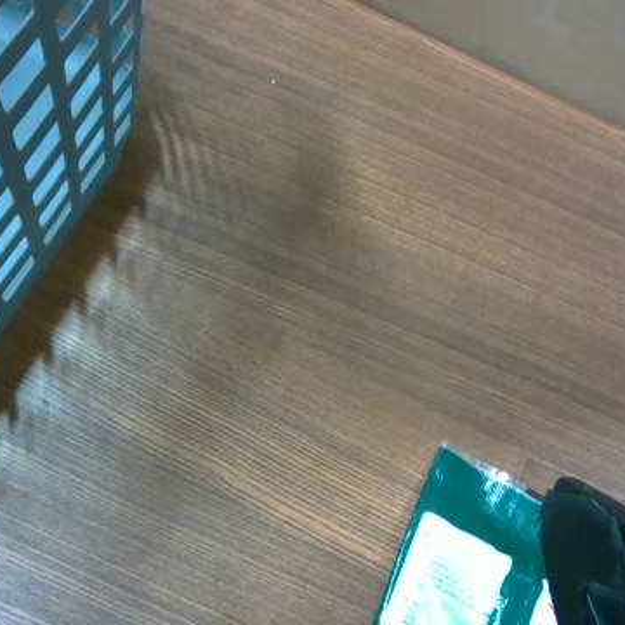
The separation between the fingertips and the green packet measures 258 mm.
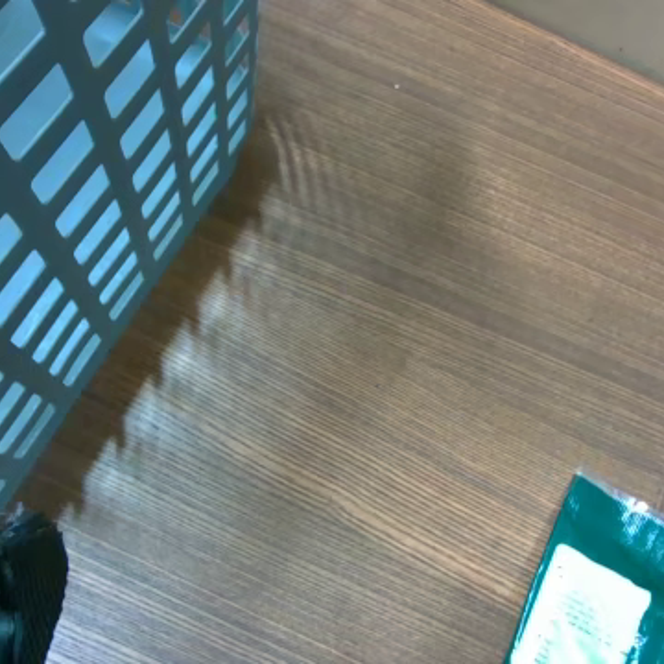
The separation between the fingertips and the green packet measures 260 mm.
